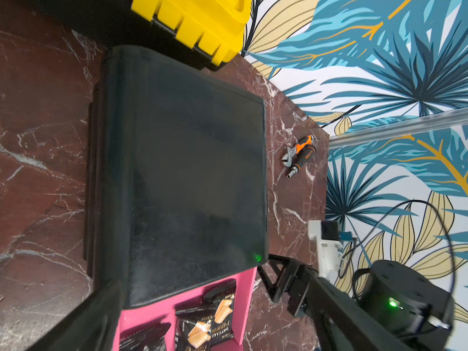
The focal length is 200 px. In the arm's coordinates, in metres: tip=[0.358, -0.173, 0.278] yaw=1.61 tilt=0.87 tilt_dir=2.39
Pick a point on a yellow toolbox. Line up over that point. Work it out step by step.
Yellow toolbox: at (206, 23)
Spot straight below the gripper: (150, 251)
Gap right in the image ≈ 0.070 m
Gap up in the image ≈ 0.233 m
Image right, in the arm's axes = (cos(yaw), sin(yaw)) = (cos(1.61), sin(1.61)) = (-0.039, 0.999)
Image up, in the arm's axes = (-sin(yaw), cos(yaw)) = (-0.999, -0.039)
Move = gap right × image right + gap up × image up = 0.070 × (-0.039, 0.999) + 0.233 × (-0.999, -0.039) = (-0.235, 0.061) m
Goal = tip + move = (0.358, -0.173) + (-0.235, 0.061) = (0.123, -0.112) m
Distance to move = √((-0.235)² + 0.061²) = 0.243 m
Lined up before the move (within 0.02 m)? 0.243 ≥ 0.02, so no
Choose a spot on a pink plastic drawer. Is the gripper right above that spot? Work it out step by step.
Pink plastic drawer: at (158, 312)
Spot straight below the gripper: (150, 251)
Gap right in the image ≈ 0.039 m
Gap up in the image ≈ -0.084 m
Image right, in the arm's axes = (cos(yaw), sin(yaw)) = (cos(1.61), sin(1.61)) = (-0.039, 0.999)
Image up, in the arm's axes = (-sin(yaw), cos(yaw)) = (-0.999, -0.039)
Move = gap right × image right + gap up × image up = 0.039 × (-0.039, 0.999) + (-0.084) × (-0.999, -0.039) = (0.082, 0.042) m
Goal = tip + move = (0.358, -0.173) + (0.082, 0.042) = (0.440, -0.131) m
Distance to move = √(0.082² + 0.042²) = 0.092 m
Lined up (within 0.02 m)? 0.092 ≥ 0.02, so no
